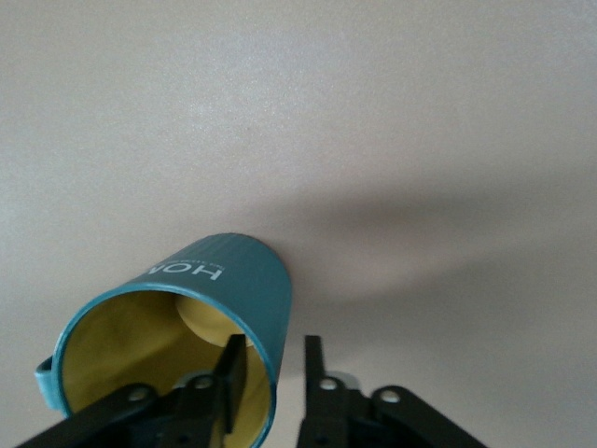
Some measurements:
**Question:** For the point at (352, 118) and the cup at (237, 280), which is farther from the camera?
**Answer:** the point at (352, 118)

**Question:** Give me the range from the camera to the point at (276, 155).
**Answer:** 20.5 centimetres

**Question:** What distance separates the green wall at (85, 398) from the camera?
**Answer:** No green wall in view, so I can't say.

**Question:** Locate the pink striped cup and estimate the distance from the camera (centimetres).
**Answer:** This image doesn't seem to have a pink striped cup in it.

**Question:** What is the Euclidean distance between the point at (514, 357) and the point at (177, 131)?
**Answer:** 24.0 centimetres

